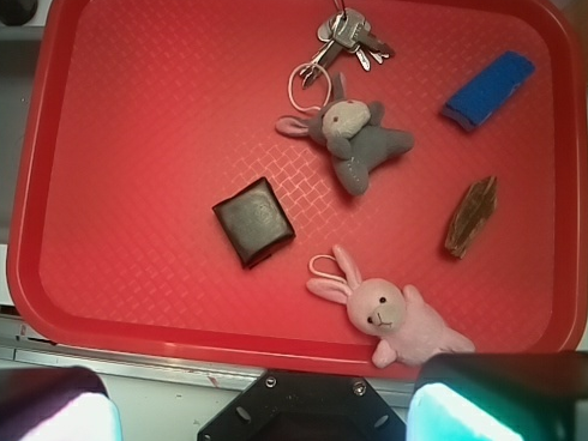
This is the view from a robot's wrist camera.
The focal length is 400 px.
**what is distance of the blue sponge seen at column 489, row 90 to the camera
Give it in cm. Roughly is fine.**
About 30 cm

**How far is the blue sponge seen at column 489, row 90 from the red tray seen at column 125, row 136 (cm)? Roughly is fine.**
About 27 cm

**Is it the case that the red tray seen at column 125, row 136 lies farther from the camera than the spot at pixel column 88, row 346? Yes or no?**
Yes

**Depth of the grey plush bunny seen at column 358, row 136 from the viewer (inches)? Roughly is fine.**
About 11 in

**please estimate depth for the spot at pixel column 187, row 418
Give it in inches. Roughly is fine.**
About 10 in

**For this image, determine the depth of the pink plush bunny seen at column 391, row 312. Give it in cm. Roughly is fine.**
About 26 cm

